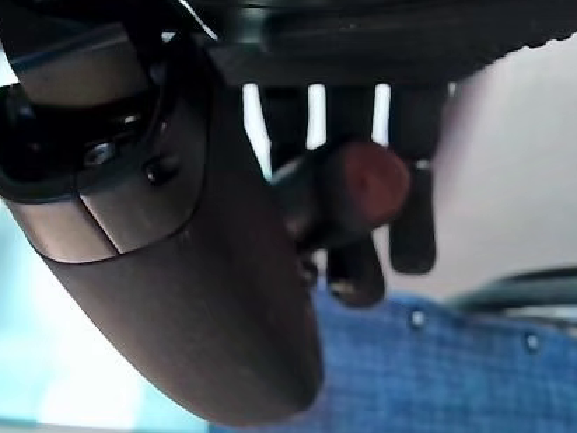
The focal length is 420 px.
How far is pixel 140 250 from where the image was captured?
0.201ft

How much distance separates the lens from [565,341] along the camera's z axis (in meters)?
0.356

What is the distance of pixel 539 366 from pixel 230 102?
0.372 metres

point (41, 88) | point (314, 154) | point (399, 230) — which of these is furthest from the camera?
point (399, 230)

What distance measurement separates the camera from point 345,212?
0.102m

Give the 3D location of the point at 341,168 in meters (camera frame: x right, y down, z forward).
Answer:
(0.013, -0.012, 0.105)

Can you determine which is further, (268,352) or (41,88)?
(268,352)

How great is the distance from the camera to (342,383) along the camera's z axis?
10.50 inches

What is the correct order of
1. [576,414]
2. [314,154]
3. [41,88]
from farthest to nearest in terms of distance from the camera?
[576,414], [314,154], [41,88]

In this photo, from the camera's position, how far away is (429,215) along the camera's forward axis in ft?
0.443

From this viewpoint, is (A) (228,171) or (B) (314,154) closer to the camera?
(A) (228,171)

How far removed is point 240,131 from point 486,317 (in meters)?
0.331

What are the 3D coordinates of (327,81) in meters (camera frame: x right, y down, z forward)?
(0.007, -0.026, 0.081)

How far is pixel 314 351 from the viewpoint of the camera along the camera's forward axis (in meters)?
0.094

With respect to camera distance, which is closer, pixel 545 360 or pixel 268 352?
pixel 268 352

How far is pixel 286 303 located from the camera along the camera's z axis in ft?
0.268

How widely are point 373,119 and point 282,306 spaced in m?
0.063

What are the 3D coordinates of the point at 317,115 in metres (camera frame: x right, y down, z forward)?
(0.009, -0.032, 0.133)

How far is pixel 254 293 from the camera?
0.074 meters

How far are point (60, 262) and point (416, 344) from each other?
0.929ft

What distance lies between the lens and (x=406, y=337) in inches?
11.83

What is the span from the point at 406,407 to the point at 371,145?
233 millimetres

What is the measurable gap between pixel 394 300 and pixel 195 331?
254mm
